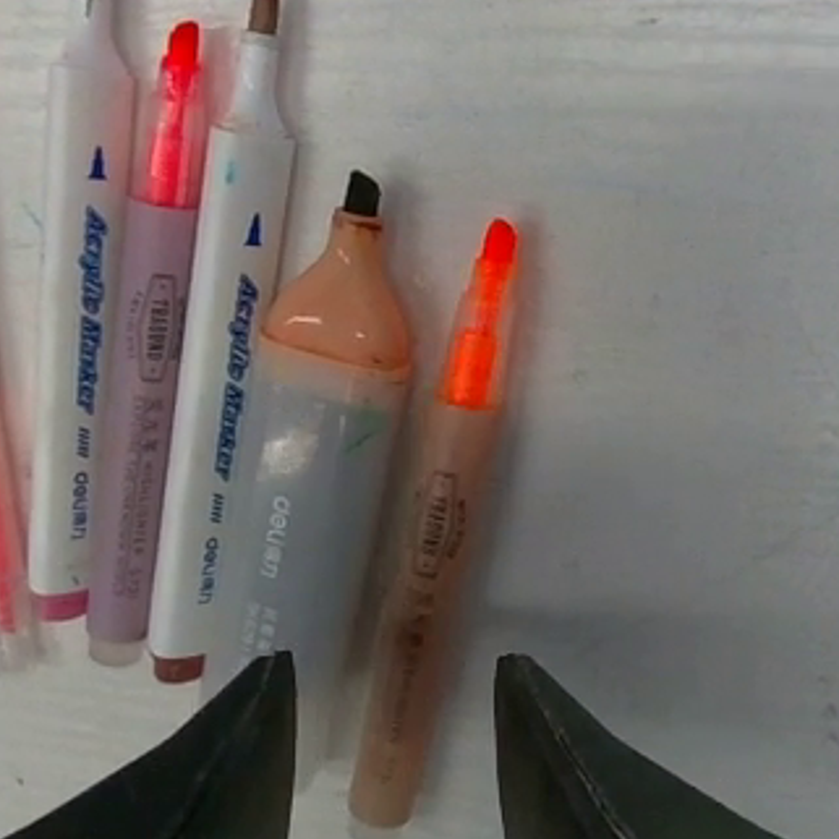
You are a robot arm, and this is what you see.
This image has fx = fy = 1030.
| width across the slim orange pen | 1 centimetre |
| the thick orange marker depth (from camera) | 15 centimetres |
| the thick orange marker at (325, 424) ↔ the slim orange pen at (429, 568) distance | 3 centimetres |
